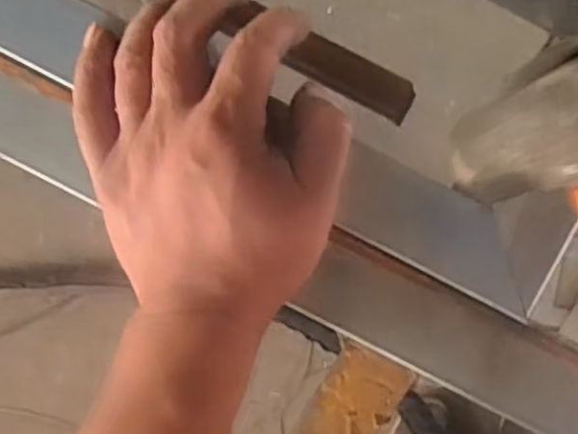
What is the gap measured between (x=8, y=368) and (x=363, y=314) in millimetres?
1089

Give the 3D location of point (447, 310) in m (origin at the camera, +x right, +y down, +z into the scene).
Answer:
(0.076, 0.045, 0.328)

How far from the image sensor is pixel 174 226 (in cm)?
30.6

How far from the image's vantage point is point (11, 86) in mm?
359

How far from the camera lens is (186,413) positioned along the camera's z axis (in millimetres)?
271

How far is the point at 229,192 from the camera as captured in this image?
0.292m

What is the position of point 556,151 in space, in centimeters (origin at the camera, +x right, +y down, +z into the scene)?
(8.9, -2.2, 22.8)

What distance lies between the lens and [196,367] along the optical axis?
280 millimetres

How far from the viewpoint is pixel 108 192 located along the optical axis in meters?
0.325

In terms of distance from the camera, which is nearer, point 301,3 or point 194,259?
point 194,259

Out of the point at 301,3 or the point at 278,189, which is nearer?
the point at 278,189

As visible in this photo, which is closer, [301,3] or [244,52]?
[244,52]

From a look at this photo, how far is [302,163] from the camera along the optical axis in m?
0.305

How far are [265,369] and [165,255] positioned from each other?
2.993 ft

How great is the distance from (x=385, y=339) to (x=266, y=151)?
0.108 metres

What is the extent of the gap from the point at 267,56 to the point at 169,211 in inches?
3.08

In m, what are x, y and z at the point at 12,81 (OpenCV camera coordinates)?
(-0.127, -0.062, 0.359)

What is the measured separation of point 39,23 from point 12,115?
0.150 feet

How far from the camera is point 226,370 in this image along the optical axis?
28.7 cm

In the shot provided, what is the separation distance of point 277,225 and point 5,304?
3.338ft

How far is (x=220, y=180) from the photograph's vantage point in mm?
294
